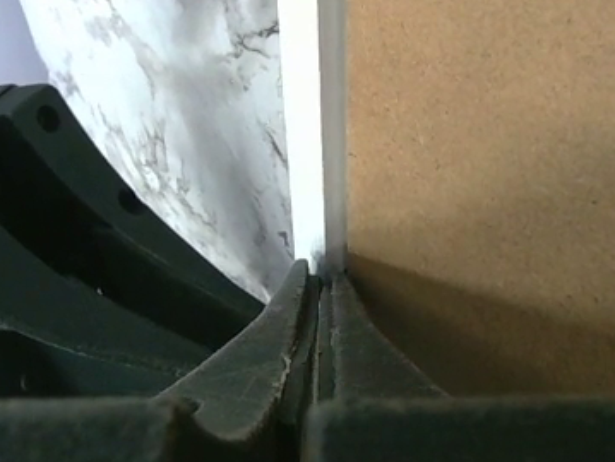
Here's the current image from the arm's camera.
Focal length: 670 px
**Question:** Please identify which of the point at (506,281) and the point at (240,243) is nearest the camera. Answer in a sentence.
**Answer:** The closer one is the point at (506,281).

**Question:** Please report the distance between the lens and the point at (513,4). Report lengths in cm. Roughly is fine. Answer in a sentence.
**Answer:** Its depth is about 8 cm.

**Question:** Please report how much more distance separates the camera from the point at (362,250) than from the point at (526,380). Report lengths in cm. Roughly is fine. Answer in a sentence.
**Answer:** It's 3 cm deeper.

**Question:** distance between the point at (362,250) and the point at (526,380) (cm)? Roughly is fine. Tell me briefly.
**Answer:** 4 cm

**Question:** How far away does the point at (4,250) sit from the point where this was shot (cm)? Roughly is fine. Answer in a sentence.
**Answer:** The depth is 17 cm.

**Question:** Estimate how far from the lens the point at (543,240) is. Report lengths in cm. Roughly is fine. Tell me briefly.
**Answer:** About 9 cm from the camera.

**Question:** Checking: how far is the point at (543,240) from the point at (513,4) (cm)? Roughly is fine. Tell me briefly.
**Answer:** 3 cm or so.

**Question:** Based on this photo, what's the distance between the point at (4,250) and the point at (240,243) (cm)? Roughly is fine. Tell me briefly.
**Answer:** Roughly 10 cm.

